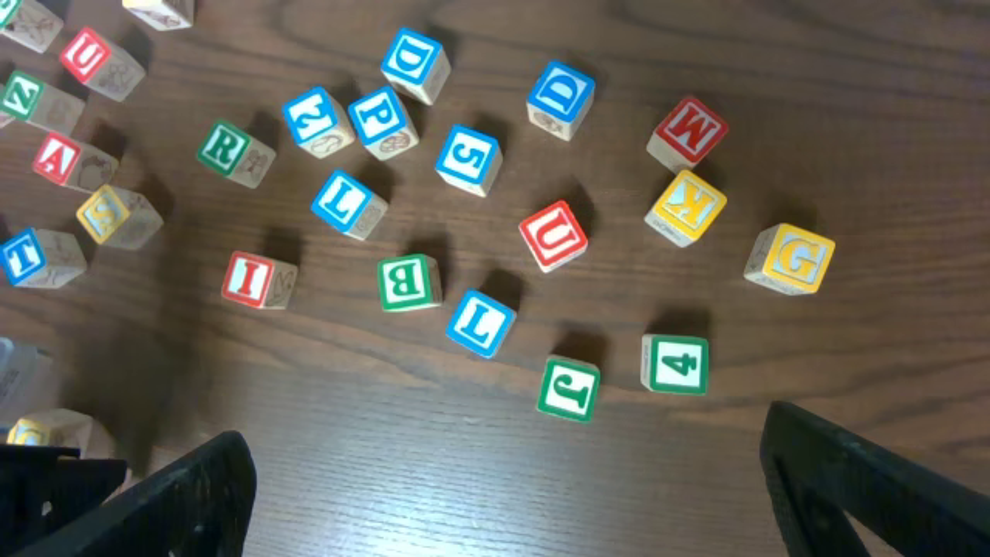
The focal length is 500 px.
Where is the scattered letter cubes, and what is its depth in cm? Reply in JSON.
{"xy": [553, 234], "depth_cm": 28.8}
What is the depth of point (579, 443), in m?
0.305
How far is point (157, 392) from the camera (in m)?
0.346
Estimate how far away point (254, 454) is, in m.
0.333
